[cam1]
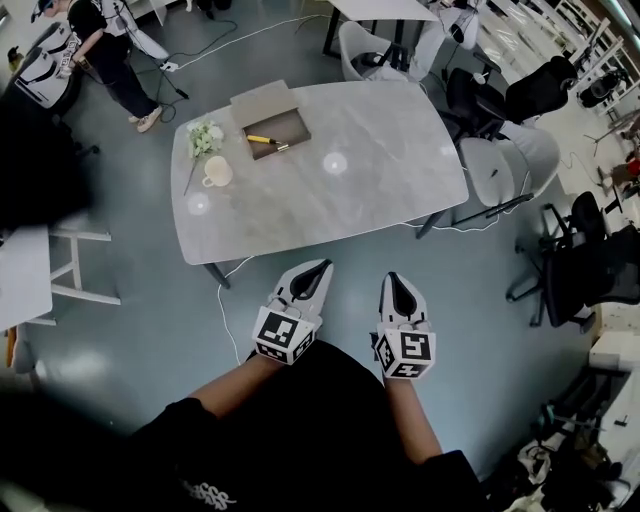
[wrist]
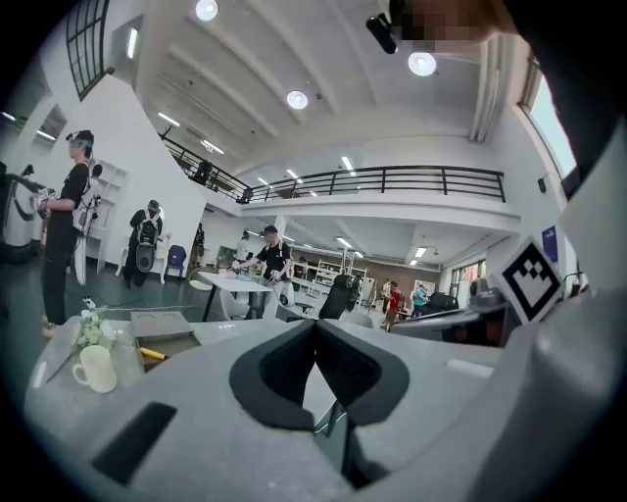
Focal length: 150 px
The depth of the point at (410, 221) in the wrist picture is 2.50 metres.
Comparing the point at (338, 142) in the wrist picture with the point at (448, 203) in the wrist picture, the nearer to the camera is the point at (448, 203) in the wrist picture.
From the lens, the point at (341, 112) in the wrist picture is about 4.05 metres away.
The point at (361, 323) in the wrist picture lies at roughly 1.39 metres from the camera.
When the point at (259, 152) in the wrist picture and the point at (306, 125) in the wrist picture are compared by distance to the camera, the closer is the point at (306, 125) in the wrist picture.
